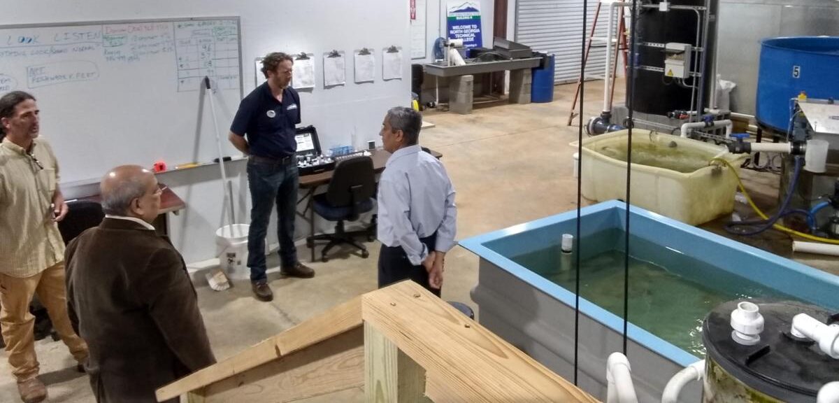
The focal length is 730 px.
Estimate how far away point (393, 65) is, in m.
6.293
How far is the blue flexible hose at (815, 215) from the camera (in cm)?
593.4
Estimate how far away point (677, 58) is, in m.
7.613
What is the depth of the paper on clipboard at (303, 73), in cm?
574.6
